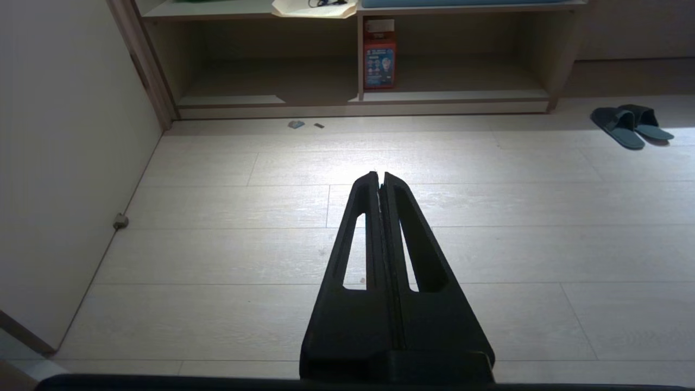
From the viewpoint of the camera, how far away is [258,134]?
1.448m

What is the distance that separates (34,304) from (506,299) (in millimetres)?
1100

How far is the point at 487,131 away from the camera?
55.63 inches

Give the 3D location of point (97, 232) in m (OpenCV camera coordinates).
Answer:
(-0.729, 0.101, 1.009)

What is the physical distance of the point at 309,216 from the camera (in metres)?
1.100

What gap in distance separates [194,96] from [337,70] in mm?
660

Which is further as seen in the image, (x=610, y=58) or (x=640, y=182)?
(x=610, y=58)

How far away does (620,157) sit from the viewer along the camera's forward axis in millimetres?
1273

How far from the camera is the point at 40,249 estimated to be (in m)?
0.814

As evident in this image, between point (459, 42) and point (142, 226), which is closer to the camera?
point (142, 226)

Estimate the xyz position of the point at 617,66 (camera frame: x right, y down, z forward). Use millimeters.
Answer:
(1372, -674, 1806)

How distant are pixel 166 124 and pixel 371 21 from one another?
0.970m

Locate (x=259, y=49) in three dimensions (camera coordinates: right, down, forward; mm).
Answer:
(-468, -769, 1822)

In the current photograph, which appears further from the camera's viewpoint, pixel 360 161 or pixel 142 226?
pixel 360 161

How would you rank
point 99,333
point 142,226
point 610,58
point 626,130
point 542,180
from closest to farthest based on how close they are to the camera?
point 99,333 → point 142,226 → point 542,180 → point 626,130 → point 610,58

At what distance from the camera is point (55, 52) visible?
91.6cm

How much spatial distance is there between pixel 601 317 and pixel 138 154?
58.63 inches

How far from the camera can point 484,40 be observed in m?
1.770

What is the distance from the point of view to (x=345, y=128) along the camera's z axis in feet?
4.779

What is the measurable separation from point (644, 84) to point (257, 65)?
1850 millimetres

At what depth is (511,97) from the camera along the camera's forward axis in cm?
147.0

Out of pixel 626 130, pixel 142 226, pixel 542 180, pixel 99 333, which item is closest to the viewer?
pixel 99 333

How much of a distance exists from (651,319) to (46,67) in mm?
1599
